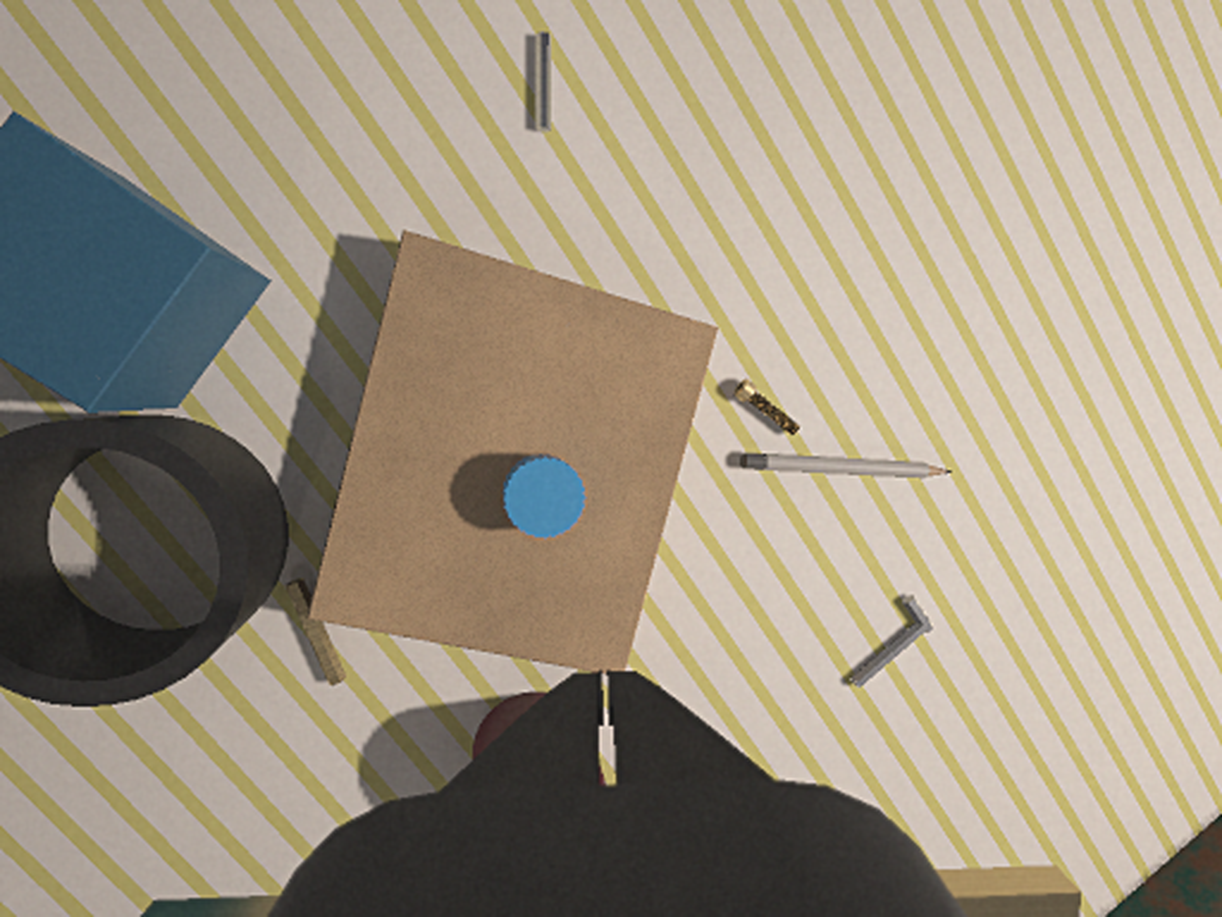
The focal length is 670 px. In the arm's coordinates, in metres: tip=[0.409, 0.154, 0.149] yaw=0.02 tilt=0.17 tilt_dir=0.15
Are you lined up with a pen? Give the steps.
Pen: pixel (838, 466)
Going straight down, the gripper lands at: (560, 575)
Offset right in the image: about 0.130 m
Offset up in the image: about 0.035 m
Image right, in the arm's axes = (cos(yaw), sin(yaw)) = (cos(0.02), sin(0.02)) = (1.000, 0.020)
Image up, in the arm's axes = (-sin(yaw), cos(yaw)) = (-0.020, 1.000)
Move = offset right * image right + offset up * image up = 0.130 * (1.000, 0.020) + 0.035 * (-0.020, 1.000) = (0.129, 0.038) m
Goal = tip + move = (0.409, 0.154) + (0.129, 0.038) = (0.538, 0.192) m
Length of the move = sqrt(0.129^2 + 0.038^2) = 0.134 m
Lined up (within 0.02 m)? 0.134 >= 0.02, so no
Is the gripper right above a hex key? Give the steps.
Hex key: pixel (896, 643)
Going straight down, the gripper lands at: (560, 575)
Offset right in the image: about 0.162 m
Offset up in the image: about -0.052 m
Image right, in the arm's axes = (cos(yaw), sin(yaw)) = (cos(0.02), sin(0.02)) = (1.000, 0.020)
Image up, in the arm's axes = (-sin(yaw), cos(yaw)) = (-0.020, 1.000)
Move = offset right * image right + offset up * image up = 0.162 * (1.000, 0.020) + (-0.052) * (-0.020, 1.000) = (0.163, -0.049) m
Goal = tip + move = (0.409, 0.154) + (0.163, -0.049) = (0.572, 0.105) m
Length of the move = sqrt(0.163^2 + (-0.049)^2) = 0.170 m
Lined up (within 0.02 m)? 0.170 >= 0.02, so no
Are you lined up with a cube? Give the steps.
Cube: pixel (106, 280)
Going straight down, the gripper lands at: (560, 575)
Offset right in the image: about -0.134 m
Offset up in the image: about 0.109 m
Image right, in the arm's axes = (cos(yaw), sin(yaw)) = (cos(0.02), sin(0.02)) = (1.000, 0.020)
Image up, in the arm's axes = (-sin(yaw), cos(yaw)) = (-0.020, 1.000)
Move = offset right * image right + offset up * image up = -0.134 * (1.000, 0.020) + 0.109 * (-0.020, 1.000) = (-0.136, 0.106) m
Goal = tip + move = (0.409, 0.154) + (-0.136, 0.106) = (0.273, 0.260) m
Length of the move = sqrt((-0.136)^2 + 0.106^2) = 0.172 m
Lined up (within 0.02 m)? 0.172 >= 0.02, so no
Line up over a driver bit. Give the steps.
Driver bit: pixel (316, 634)
Going straight down, the gripper lands at: (560, 575)
Offset right in the image: about -0.097 m
Offset up in the image: about -0.021 m
Image right, in the arm's axes = (cos(yaw), sin(yaw)) = (cos(0.02), sin(0.02)) = (1.000, 0.020)
Image up, in the arm's axes = (-sin(yaw), cos(yaw)) = (-0.020, 1.000)
Move = offset right * image right + offset up * image up = -0.097 * (1.000, 0.020) + (-0.021) * (-0.020, 1.000) = (-0.097, -0.023) m
Goal = tip + move = (0.409, 0.154) + (-0.097, -0.023) = (0.312, 0.131) m
Length of the move = sqrt((-0.097)^2 + (-0.023)^2) = 0.100 m
Lined up already (within 0.02 m)? 0.100 >= 0.02, so no
